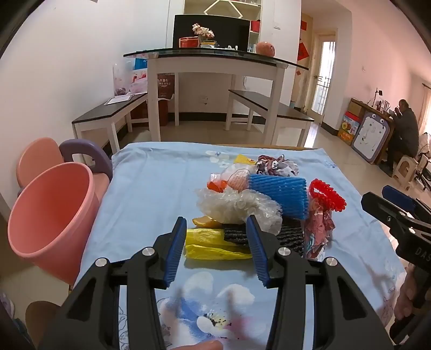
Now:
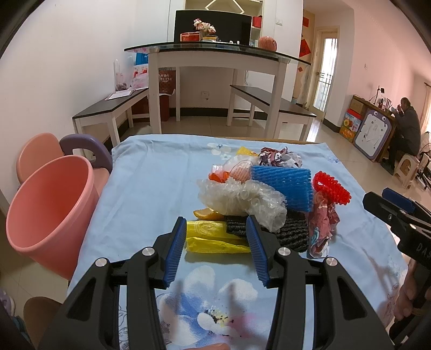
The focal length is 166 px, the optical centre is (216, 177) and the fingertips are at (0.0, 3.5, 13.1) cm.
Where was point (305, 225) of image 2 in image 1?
[300, 232]
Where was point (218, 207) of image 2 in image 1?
[215, 215]
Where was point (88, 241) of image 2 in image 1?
[89, 248]
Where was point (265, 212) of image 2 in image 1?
[261, 222]
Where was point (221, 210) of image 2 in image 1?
[219, 218]
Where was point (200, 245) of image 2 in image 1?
[199, 252]
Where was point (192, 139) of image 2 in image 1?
[191, 147]
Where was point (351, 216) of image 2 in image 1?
[347, 220]
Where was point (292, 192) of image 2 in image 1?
[287, 200]
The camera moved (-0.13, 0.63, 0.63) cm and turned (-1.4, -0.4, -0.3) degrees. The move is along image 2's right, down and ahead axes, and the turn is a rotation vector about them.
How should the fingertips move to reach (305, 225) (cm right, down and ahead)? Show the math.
In image 1: (300, 232)
Lens distortion: too large to triangulate
Estimated depth: about 16.7 cm
Right of the camera: about 10.3 cm
Down from the camera: about 5.5 cm
Offset = (right, down, depth) - fingertips = (10.3, 5.5, 16.7) - (0.0, 3.5, 13.1) = (10.3, 2.0, 3.6) cm
Between the fingers? no
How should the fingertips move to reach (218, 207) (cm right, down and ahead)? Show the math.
In image 1: (215, 215)
Lens distortion: small
Without the rotation = (215, 215) rotated by (1.4, 0.4, 0.3) degrees = (216, 211)
Disparity in y = 211 - 207 = 4 px, too small to triangulate
Estimated depth: about 18.3 cm
Right of the camera = (x - centre x) * depth / focal length = (218 - 216) * 18.3 / 166 = 0.2 cm
Down from the camera = (y - centre y) * depth / focal length = (207 - 177) * 18.3 / 166 = 3.3 cm
Offset = (right, down, depth) - fingertips = (0.2, 3.3, 18.3) - (0.0, 3.5, 13.1) = (0.2, -0.2, 5.2) cm
Between the fingers? no
